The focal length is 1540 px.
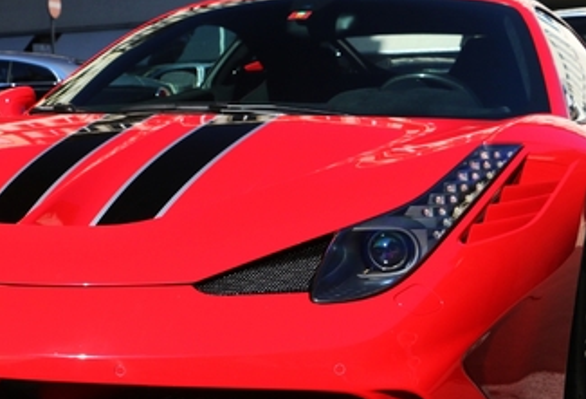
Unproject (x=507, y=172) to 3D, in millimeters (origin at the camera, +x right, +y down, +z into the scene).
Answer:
(456, -57, 3300)

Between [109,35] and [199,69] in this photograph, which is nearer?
[199,69]

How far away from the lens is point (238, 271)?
119 inches

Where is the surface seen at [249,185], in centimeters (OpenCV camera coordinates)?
(-9, -3, 329)

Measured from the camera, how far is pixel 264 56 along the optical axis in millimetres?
4542

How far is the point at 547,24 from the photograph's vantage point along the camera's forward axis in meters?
4.75

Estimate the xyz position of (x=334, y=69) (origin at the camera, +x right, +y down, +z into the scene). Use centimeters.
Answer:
(12, -37, 439)

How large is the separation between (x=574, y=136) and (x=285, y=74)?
1.01 meters

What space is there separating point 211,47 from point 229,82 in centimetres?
39

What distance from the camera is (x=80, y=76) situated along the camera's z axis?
15.8ft

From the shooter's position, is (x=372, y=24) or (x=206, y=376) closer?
(x=206, y=376)

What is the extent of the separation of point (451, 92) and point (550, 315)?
1.02 metres

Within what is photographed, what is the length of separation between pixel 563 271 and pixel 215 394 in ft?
2.89

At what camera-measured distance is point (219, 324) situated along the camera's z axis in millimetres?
2901

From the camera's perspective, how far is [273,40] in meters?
4.61

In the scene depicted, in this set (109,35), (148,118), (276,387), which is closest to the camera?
(276,387)

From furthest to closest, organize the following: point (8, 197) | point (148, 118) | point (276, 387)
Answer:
point (148, 118), point (8, 197), point (276, 387)

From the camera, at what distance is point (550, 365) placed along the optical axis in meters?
3.31

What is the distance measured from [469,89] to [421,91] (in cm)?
13

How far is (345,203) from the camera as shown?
316cm

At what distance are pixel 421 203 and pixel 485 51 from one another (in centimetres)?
129

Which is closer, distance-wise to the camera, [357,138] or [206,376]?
[206,376]

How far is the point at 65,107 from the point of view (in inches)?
178
